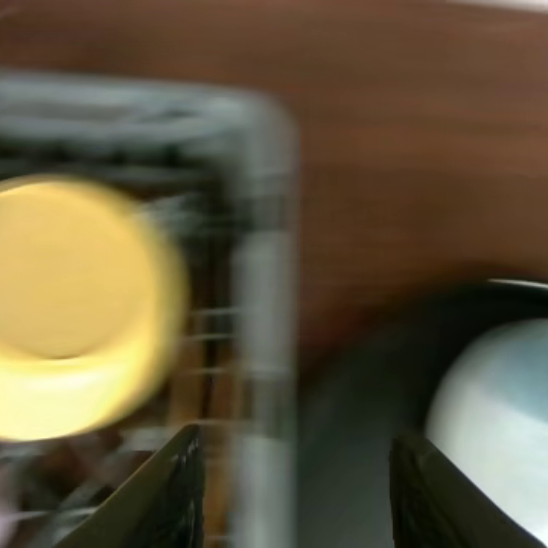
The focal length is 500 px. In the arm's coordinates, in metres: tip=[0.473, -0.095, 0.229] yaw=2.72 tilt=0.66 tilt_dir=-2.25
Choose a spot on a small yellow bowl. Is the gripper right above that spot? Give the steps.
Small yellow bowl: pixel (34, 305)
Spot straight below the gripper: (228, 390)
Gap right in the picture ~ -0.083 m
Gap up in the picture ~ 0.037 m
Picture right, in the arm's axes = (cos(yaw), sin(yaw)) = (cos(2.72), sin(2.72)) = (-0.912, 0.409)
Picture up, in the arm's axes = (-sin(yaw), cos(yaw)) = (-0.409, -0.912)
Move = gap right * picture right + gap up * picture up = -0.083 * (-0.912, 0.409) + 0.037 * (-0.409, -0.912) = (0.061, -0.068) m
New position = tip + move = (0.473, -0.095) + (0.061, -0.068) = (0.534, -0.163) m
Distance to move = sqrt(0.061**2 + (-0.068)**2) = 0.091 m
Lined up (within 0.02 m)? 0.091 >= 0.02, so no
